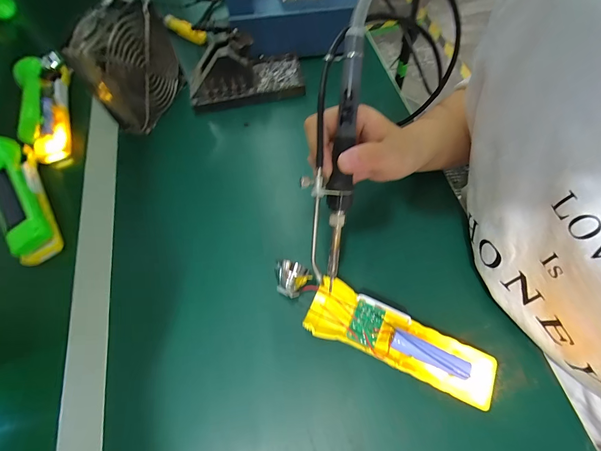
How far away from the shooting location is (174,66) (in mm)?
417

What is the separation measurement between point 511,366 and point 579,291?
0.344 ft

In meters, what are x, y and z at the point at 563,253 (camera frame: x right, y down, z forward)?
(0.179, 0.019, 0.202)

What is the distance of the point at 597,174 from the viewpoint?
0.180 m

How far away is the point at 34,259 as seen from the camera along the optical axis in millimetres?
340

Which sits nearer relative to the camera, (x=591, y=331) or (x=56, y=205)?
(x=591, y=331)

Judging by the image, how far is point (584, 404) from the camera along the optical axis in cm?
27.3

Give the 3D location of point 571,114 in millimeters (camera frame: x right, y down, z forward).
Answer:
(177, -72, 193)

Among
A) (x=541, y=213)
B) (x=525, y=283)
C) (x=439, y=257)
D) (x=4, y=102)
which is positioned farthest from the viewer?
(x=4, y=102)

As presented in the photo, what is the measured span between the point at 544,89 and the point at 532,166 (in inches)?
2.11

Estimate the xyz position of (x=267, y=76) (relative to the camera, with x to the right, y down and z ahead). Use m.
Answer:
(-0.049, -0.219, 0.436)

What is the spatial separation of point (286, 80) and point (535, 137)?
32.4 cm

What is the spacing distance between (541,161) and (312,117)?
16.4 cm

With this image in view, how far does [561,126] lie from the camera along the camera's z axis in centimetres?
19.8

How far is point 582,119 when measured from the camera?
0.188 metres

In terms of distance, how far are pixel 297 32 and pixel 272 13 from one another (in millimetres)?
45

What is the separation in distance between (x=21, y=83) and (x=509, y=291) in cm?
65.8

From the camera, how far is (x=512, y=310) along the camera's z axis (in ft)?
0.858

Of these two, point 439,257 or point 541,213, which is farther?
point 439,257

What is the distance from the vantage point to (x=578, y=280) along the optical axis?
7.69 inches

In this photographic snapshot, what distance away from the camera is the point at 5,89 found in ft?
2.223

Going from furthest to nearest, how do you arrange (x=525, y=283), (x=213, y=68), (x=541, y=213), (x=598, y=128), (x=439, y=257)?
(x=213, y=68) > (x=439, y=257) > (x=525, y=283) > (x=541, y=213) > (x=598, y=128)

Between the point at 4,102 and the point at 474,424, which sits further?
the point at 4,102
